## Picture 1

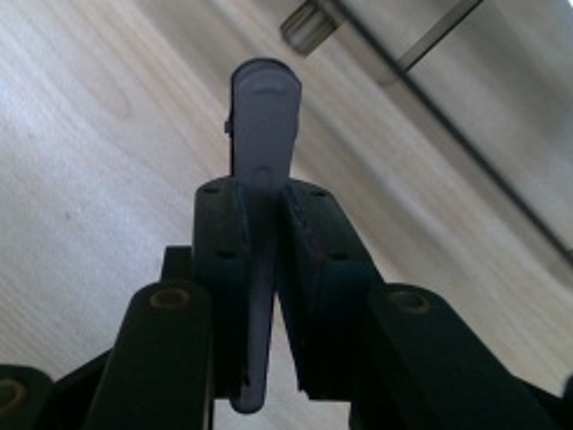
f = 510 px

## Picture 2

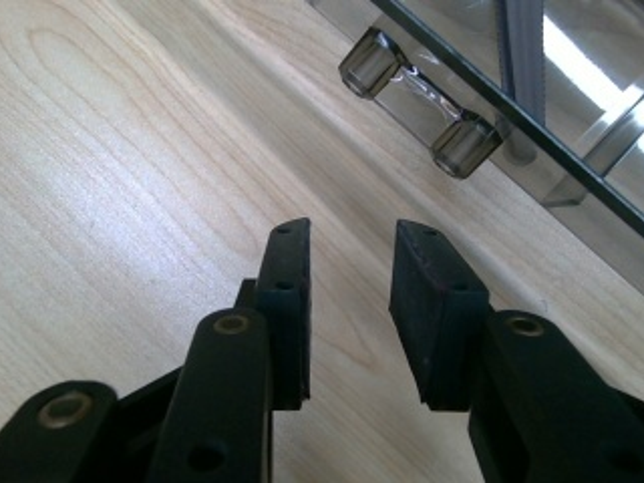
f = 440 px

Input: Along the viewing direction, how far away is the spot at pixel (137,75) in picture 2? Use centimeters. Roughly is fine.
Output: 14 centimeters
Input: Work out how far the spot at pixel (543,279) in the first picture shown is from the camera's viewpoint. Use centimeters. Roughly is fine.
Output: 19 centimeters
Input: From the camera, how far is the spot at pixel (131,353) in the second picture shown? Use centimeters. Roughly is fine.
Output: 14 centimeters
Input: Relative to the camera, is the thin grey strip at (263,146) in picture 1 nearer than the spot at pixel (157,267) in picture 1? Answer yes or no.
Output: yes
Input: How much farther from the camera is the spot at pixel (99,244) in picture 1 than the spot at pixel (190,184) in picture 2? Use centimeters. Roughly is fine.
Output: 4 centimeters
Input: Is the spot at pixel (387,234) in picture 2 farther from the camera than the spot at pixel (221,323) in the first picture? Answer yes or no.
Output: yes
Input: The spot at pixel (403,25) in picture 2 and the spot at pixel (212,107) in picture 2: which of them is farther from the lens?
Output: the spot at pixel (212,107) in picture 2
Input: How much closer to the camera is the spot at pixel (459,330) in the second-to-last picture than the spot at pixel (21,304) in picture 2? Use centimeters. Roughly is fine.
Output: 7 centimeters
